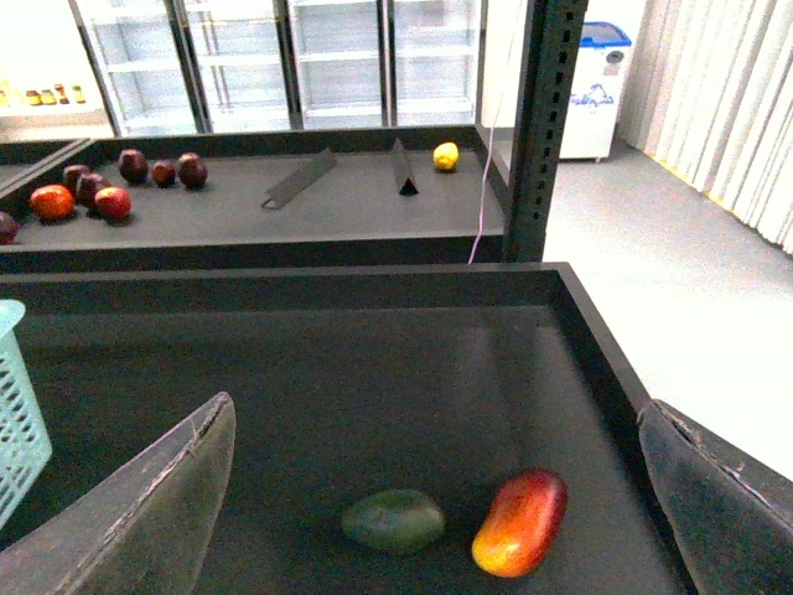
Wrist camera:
1. How far should the hand move laterally to line up with the green oval fruit?
0.011 meters to the left
2. 0.1 meters forward along the gripper axis — would that still leave it short of the green oval fruit? True or false?
true
